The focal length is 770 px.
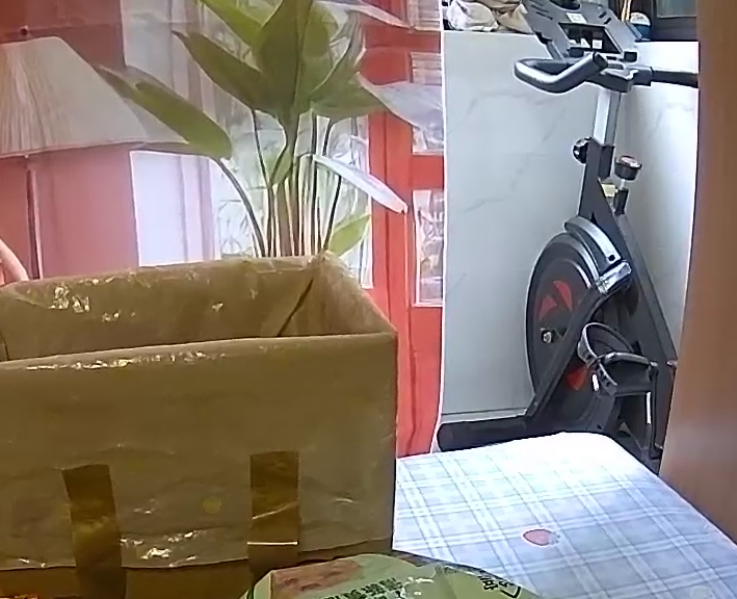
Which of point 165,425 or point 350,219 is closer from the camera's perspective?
point 165,425

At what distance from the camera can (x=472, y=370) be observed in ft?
6.434

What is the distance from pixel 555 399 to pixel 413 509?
3.665ft

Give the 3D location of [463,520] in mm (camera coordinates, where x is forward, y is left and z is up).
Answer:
(645, -84, -186)

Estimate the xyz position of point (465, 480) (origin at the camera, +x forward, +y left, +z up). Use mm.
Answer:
(717, -94, -168)

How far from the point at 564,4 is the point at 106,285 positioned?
131.9cm

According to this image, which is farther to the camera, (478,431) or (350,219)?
(478,431)

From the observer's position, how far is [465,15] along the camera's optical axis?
180.3cm

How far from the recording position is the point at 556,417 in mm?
1706

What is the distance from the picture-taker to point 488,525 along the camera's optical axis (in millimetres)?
636

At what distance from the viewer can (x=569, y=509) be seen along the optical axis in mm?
664

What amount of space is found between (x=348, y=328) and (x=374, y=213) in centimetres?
42.1

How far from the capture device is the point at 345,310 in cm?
52.6

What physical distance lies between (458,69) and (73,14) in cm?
125.1

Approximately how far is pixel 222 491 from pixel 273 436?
46mm

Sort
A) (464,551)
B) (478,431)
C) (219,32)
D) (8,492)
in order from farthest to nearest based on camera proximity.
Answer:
(478,431) → (219,32) → (464,551) → (8,492)

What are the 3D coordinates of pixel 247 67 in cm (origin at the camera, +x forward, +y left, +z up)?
(80.0, 12.2, 25.1)

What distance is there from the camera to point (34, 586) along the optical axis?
422mm

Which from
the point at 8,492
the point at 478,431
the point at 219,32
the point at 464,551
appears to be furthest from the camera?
the point at 478,431

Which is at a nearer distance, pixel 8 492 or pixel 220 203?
pixel 8 492

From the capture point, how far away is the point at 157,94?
2.503ft

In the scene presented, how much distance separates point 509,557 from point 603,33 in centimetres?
126.5

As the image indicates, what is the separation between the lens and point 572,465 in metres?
0.744
